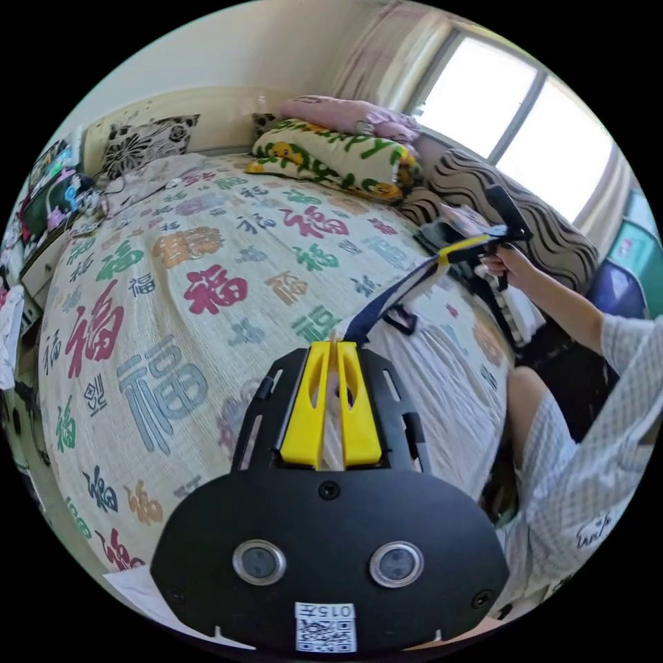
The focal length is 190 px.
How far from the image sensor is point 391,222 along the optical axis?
95.8cm

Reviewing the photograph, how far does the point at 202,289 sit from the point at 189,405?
0.869 feet

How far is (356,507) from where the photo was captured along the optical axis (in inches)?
1.64

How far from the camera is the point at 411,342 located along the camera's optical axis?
0.493m

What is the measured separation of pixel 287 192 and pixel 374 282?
0.691 meters

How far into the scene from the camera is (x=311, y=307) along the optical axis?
452 millimetres

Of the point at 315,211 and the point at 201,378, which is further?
the point at 315,211

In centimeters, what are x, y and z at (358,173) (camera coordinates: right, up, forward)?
(13.6, 96.3, 88.4)

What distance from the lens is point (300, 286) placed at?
473 mm

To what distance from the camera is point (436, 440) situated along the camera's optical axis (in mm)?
371

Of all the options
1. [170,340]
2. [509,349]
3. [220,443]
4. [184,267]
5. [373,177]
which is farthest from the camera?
[373,177]

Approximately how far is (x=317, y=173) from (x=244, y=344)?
3.978 ft

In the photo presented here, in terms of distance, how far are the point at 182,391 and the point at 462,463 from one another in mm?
627

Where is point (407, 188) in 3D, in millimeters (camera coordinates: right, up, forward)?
(530, 1087, 1099)

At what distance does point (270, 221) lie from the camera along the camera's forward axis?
23.53 inches

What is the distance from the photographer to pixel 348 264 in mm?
577

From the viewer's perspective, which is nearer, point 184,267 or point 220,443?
point 220,443

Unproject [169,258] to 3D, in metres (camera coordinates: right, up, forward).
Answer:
(-0.460, 0.222, 0.395)

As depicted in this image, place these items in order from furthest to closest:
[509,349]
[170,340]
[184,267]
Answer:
[509,349], [184,267], [170,340]

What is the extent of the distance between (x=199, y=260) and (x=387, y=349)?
551mm

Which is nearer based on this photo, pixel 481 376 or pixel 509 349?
pixel 481 376

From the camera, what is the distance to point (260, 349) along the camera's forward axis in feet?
1.199

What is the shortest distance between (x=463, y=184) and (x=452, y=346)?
113.3 centimetres
